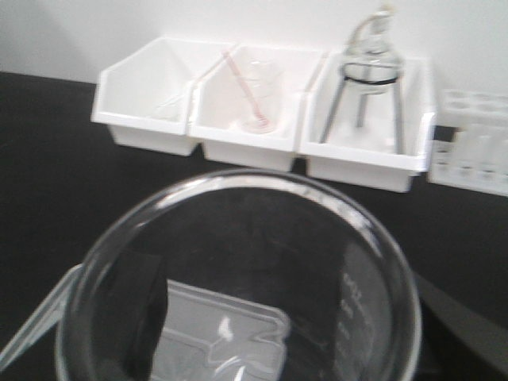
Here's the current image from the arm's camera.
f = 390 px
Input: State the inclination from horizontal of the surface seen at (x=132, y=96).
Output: Approximately 76 degrees
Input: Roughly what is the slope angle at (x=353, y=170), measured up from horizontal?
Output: Approximately 81 degrees
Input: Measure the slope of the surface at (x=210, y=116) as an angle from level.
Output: Approximately 86 degrees
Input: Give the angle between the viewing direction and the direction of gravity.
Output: Approximately 51 degrees
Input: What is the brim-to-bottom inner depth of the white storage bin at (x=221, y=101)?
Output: Approximately 11 cm
